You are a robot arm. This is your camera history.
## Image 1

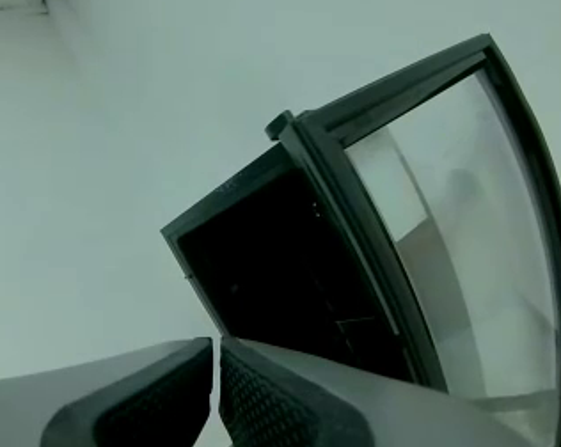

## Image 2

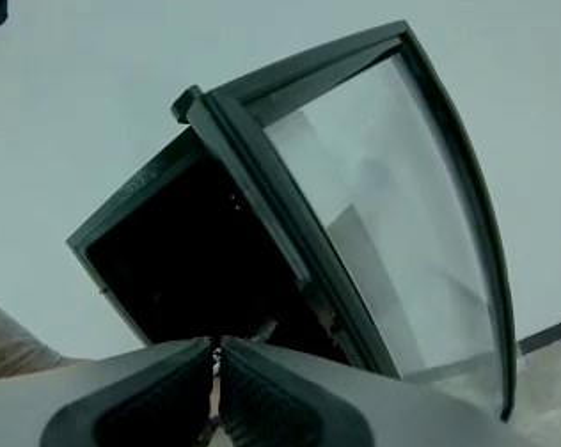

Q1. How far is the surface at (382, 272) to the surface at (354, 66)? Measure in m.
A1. 0.527 m.

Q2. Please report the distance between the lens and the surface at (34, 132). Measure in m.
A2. 0.667 m.

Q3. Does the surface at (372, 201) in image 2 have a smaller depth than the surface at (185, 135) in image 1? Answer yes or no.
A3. Yes.

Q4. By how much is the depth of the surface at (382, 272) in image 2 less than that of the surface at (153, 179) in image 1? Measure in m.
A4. 0.324 m.

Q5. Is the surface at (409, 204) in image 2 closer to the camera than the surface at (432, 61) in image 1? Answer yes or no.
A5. No.

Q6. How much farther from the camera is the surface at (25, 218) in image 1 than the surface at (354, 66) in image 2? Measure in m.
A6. 0.410 m.

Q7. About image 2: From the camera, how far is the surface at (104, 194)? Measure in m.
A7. 0.741 m.

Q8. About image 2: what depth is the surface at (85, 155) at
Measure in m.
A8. 0.694 m.

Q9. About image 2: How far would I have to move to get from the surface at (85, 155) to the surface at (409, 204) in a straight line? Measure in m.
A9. 0.932 m.

